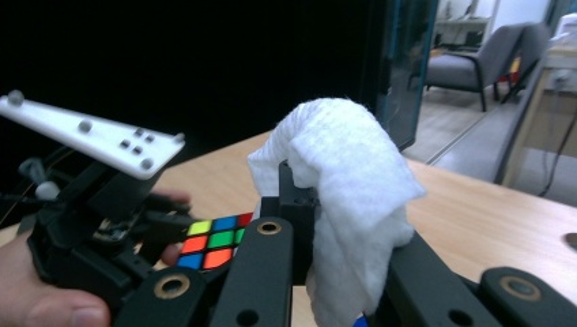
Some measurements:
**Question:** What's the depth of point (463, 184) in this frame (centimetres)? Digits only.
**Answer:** 45.6

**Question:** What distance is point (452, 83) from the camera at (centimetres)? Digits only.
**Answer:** 290.3

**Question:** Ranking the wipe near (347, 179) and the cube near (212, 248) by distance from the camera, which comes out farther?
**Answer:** cube

